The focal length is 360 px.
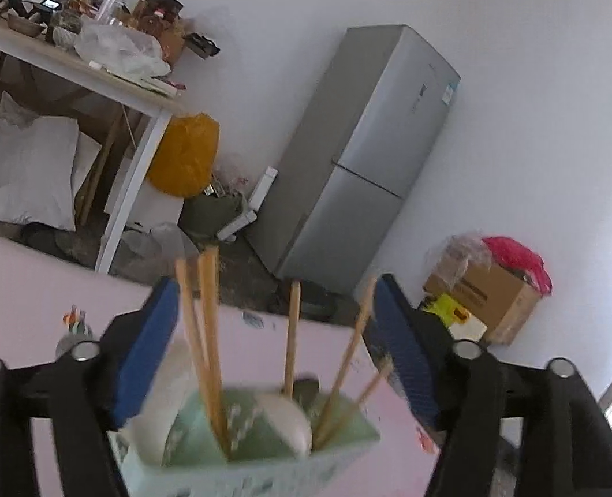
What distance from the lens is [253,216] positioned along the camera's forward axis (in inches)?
85.37

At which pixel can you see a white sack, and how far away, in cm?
(22, 178), 101.5 cm

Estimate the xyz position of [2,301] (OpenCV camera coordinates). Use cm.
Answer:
(-34.1, 7.9, 29.3)

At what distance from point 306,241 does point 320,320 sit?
545mm

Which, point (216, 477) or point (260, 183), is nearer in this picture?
point (216, 477)

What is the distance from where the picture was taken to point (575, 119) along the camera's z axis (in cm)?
136.4

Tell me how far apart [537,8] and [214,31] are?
209.9cm

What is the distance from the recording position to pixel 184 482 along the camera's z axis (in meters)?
0.159

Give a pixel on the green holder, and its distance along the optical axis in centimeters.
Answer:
(241, 467), 17.2 centimeters

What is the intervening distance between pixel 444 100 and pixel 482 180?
55.7 cm

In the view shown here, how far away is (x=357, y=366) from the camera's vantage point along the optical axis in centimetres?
62.7

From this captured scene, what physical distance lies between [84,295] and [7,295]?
0.366 ft

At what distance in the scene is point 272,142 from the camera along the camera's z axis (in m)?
2.210

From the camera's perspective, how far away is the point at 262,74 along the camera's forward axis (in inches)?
77.97

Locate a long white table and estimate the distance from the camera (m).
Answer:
(56, 57), 0.579 m

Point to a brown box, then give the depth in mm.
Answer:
(487, 299), 1335 mm

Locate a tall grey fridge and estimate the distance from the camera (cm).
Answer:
(368, 149), 185.7 cm

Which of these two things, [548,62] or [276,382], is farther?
[548,62]

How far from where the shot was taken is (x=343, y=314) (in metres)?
2.052

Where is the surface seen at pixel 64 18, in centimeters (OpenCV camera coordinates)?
(-78.8, -72.3, 77.3)

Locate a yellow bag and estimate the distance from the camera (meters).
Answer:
[183, 161], 1.556 meters

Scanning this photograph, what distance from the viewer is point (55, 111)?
129.7 centimetres

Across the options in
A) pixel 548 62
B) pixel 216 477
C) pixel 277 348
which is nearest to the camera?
pixel 216 477
